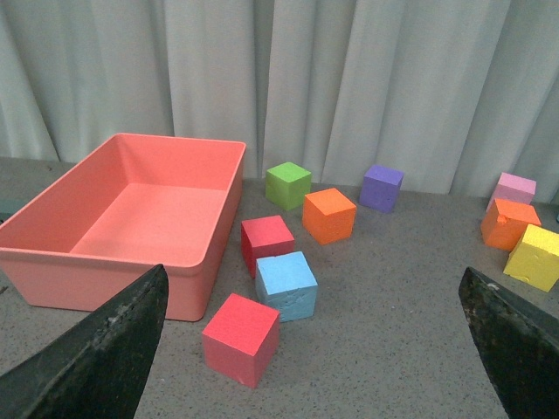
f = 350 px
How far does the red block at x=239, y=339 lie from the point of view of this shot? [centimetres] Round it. 34 centimetres.
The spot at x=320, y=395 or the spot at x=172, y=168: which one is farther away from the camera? The spot at x=172, y=168.
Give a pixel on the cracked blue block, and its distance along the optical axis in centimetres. x=286, y=286, 40 centimetres
